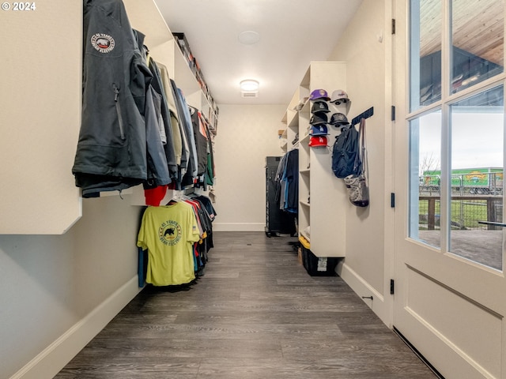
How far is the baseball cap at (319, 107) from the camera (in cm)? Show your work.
Endpoints: (311, 110), (329, 110)
Physical span ≈ 18.2 cm
Apparent span = 329 − 311 = 18 px
Focal length ≈ 240 px
Depth = focal length × physical span / apparent span = 240 × 18.2 / 18 = 242.7 cm
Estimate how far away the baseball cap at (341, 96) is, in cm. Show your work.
Endpoints: (330, 99), (349, 99)
Physical span ≈ 18.9 cm
Apparent span = 349 − 330 = 19 px
Depth = focal length × physical span / apparent span = 240 × 18.9 / 19 = 238.7 cm
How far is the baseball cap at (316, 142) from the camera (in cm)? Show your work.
Endpoints: (309, 141), (327, 141)
Physical span ≈ 18.4 cm
Apparent span = 327 − 309 = 18 px
Depth = focal length × physical span / apparent span = 240 × 18.4 / 18 = 245.3 cm
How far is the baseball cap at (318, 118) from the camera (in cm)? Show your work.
Endpoints: (310, 118), (327, 118)
Physical span ≈ 17.6 cm
Apparent span = 327 − 310 = 17 px
Depth = focal length × physical span / apparent span = 240 × 17.6 / 17 = 248.5 cm
